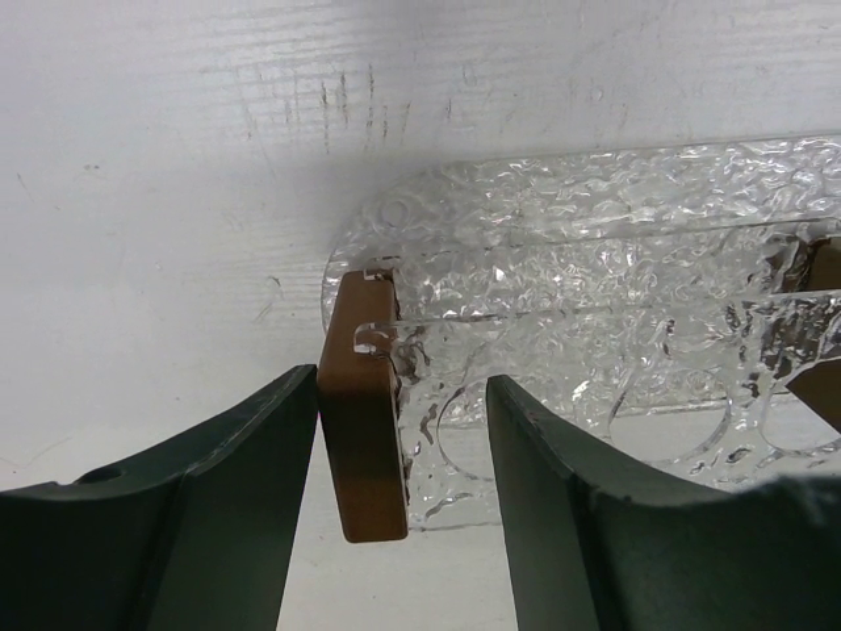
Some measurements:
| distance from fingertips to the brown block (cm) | 2 |
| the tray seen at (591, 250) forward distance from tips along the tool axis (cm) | 7 |
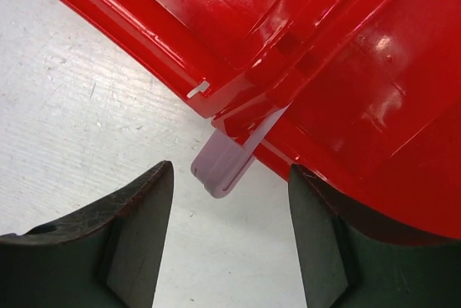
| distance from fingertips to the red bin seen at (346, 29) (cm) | 8 |
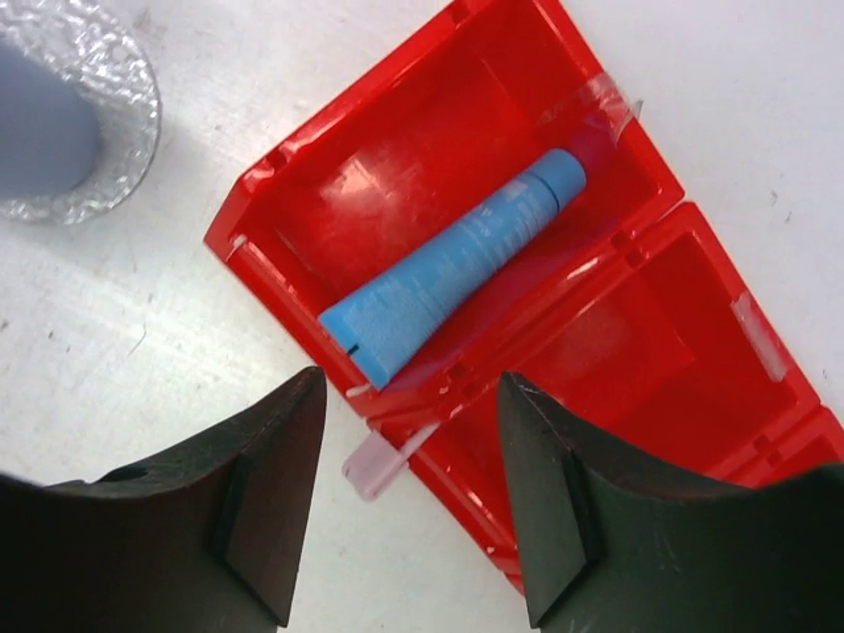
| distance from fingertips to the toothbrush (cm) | 11 |
